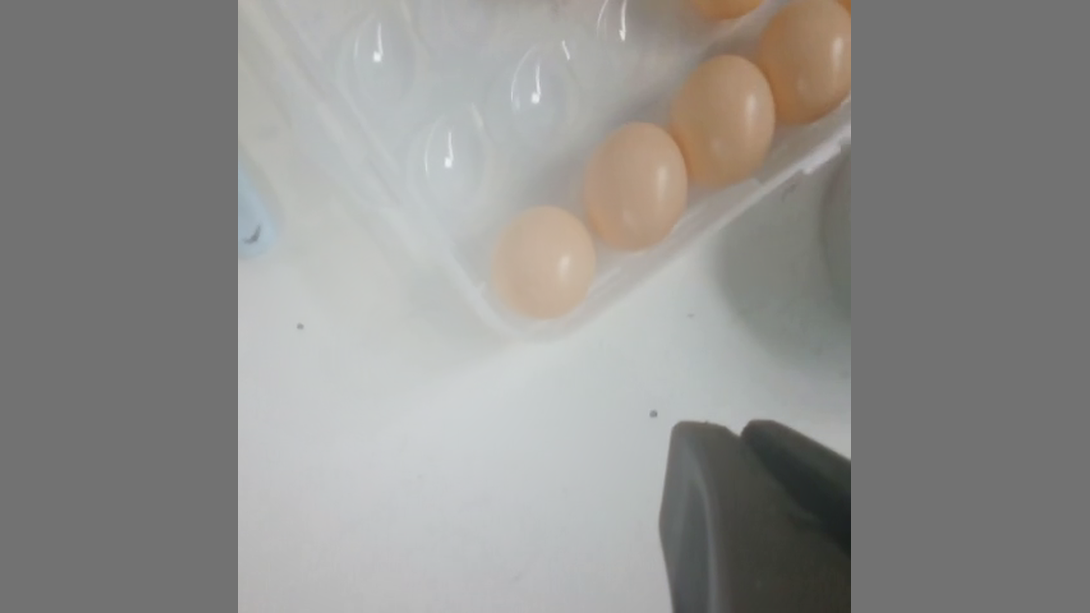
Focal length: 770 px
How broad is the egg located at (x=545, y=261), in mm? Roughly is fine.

43 millimeters.

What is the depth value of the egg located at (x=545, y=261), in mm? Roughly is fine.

309 millimeters.

